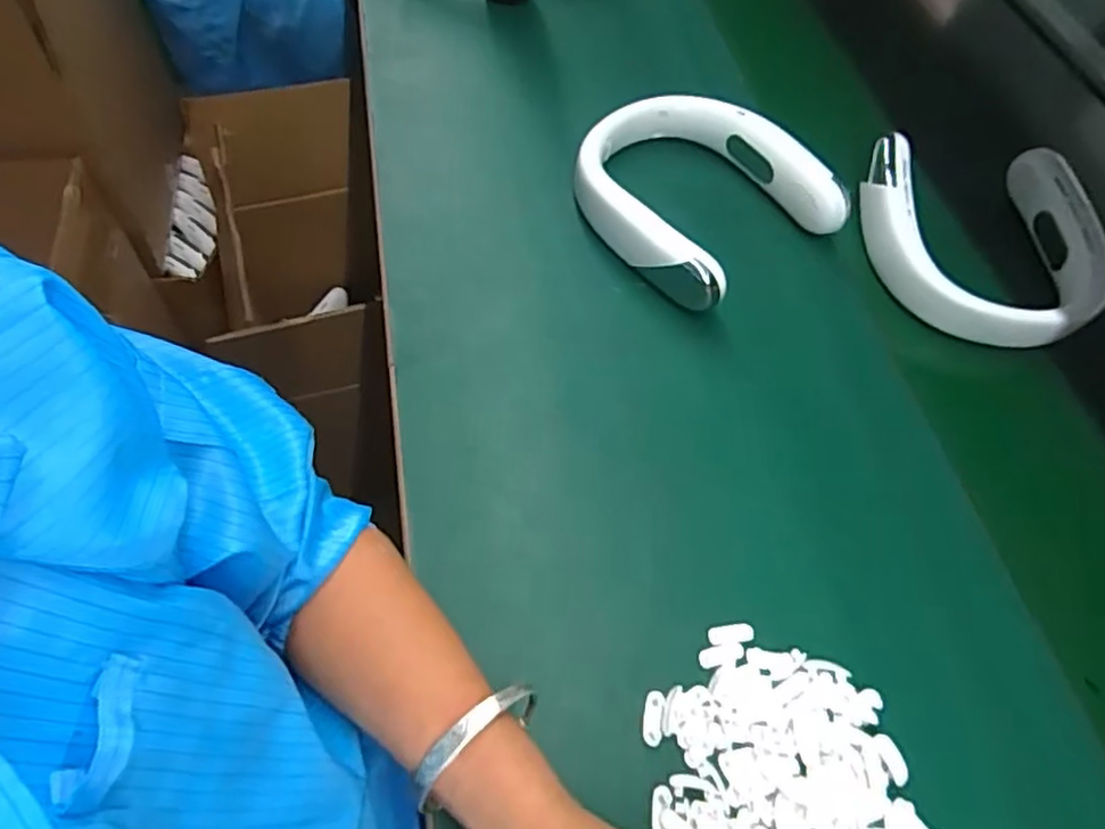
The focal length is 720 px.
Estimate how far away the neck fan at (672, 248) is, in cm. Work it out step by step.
Opposite edges: (605, 244), (789, 133)
True span ≈ 18.4 cm
Span in the image = √((789 - 605)² + (244 - 133)²) = 215 px
Distance = focal length · true span / span in the image = 720 · 18.4 / 215 = 61.6 cm
